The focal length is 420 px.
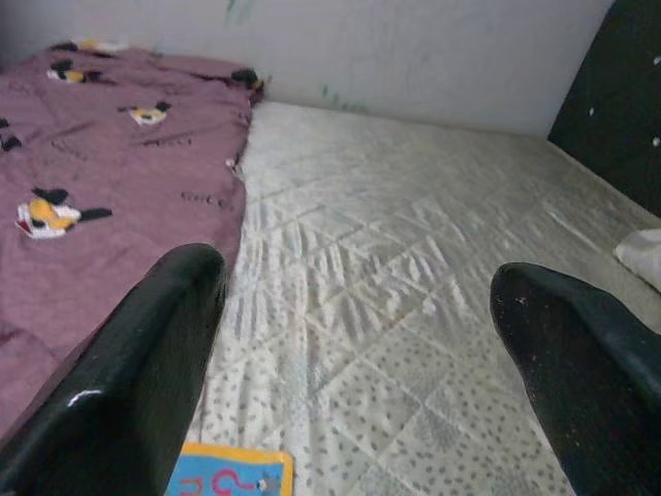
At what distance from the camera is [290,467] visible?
41.2 centimetres

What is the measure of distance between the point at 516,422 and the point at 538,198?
30.05 inches

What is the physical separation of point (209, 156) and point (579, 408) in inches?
35.47

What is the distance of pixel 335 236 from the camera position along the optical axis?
0.779 m

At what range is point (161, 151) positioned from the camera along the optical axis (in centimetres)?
88.0

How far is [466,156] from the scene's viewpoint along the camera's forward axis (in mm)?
1272

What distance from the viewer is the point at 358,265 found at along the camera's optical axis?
718 millimetres

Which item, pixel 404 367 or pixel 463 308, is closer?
pixel 404 367

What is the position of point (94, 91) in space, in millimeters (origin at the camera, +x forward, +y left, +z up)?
(1065, 605, 398)

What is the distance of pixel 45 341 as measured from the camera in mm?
459

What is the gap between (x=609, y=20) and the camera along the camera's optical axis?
4.336ft

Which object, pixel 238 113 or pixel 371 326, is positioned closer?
pixel 371 326

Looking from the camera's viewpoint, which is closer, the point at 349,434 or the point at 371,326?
the point at 349,434

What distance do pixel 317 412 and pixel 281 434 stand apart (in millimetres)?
48

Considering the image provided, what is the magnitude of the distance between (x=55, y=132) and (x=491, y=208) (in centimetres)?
97.4

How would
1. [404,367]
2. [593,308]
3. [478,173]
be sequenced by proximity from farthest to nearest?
[478,173], [404,367], [593,308]

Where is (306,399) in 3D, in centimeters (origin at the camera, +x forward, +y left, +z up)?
(48.6, 3.0, -17.5)

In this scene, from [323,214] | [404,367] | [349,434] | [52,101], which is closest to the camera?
[349,434]

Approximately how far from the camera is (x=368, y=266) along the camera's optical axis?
0.720m

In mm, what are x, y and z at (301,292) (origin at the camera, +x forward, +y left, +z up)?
(635, 48, -68)

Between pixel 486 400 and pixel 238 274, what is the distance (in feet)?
1.277

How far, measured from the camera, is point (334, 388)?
504 mm

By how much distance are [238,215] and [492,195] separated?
25.88 inches
